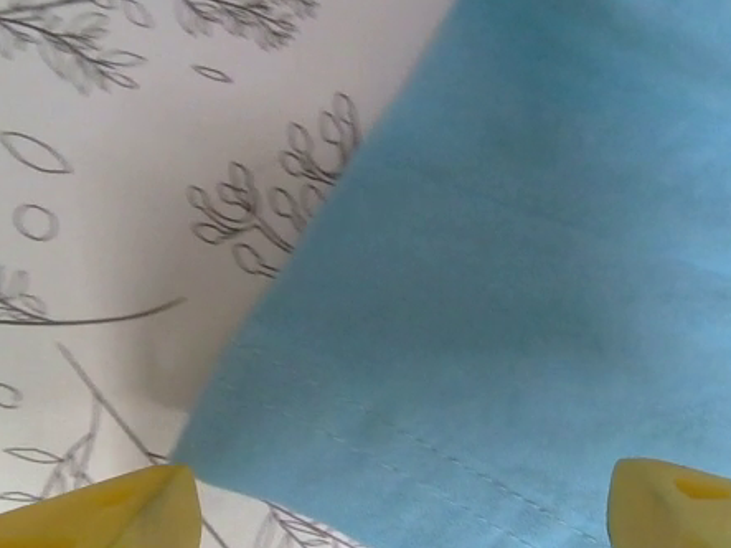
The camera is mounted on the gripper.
nearer the camera? the surface at (18, 533) or the surface at (428, 393)
surface at (18, 533)
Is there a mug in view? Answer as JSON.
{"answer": "no"}
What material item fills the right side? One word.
Cloth
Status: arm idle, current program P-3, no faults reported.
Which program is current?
The current program is P-3.
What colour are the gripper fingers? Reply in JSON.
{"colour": "yellow"}
